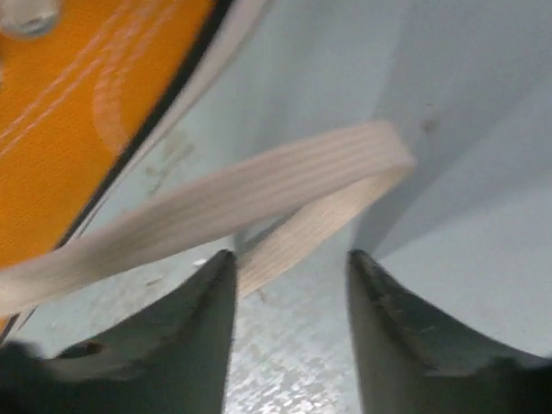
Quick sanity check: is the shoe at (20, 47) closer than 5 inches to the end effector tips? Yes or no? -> yes
